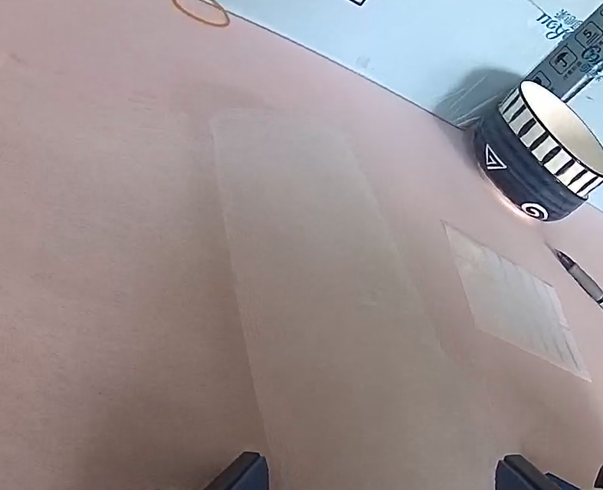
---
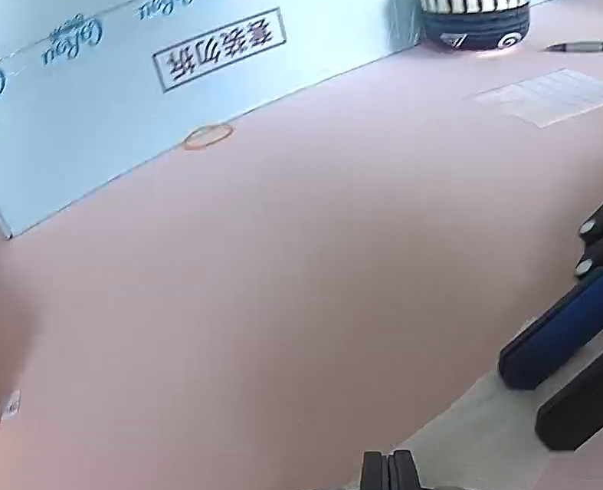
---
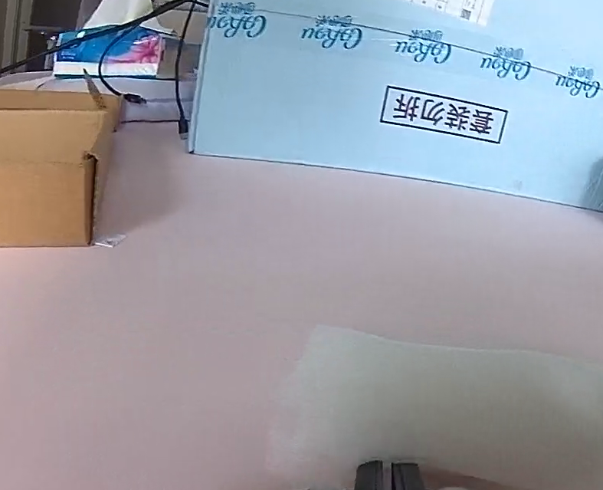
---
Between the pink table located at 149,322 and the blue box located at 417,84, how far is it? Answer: 38.0cm.
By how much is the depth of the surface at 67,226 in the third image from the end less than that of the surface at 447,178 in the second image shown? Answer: 15.4cm.
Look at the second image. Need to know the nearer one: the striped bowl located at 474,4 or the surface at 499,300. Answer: The surface at 499,300.
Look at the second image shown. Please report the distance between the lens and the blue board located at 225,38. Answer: 49.7cm.
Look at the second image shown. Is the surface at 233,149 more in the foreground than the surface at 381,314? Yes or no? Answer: No.
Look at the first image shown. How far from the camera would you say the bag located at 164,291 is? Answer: 19.2cm.
